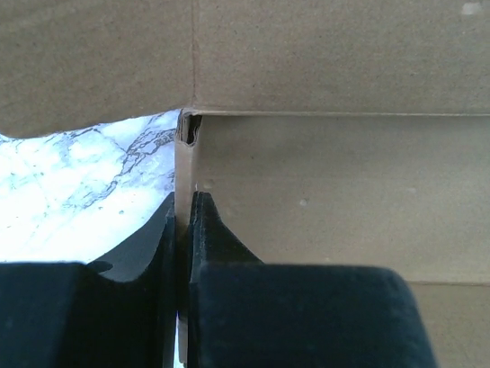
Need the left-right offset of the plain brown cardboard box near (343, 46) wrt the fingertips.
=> Right 1.4 inches.
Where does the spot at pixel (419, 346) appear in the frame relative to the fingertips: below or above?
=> Below.
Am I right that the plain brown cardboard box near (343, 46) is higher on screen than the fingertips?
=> Yes.
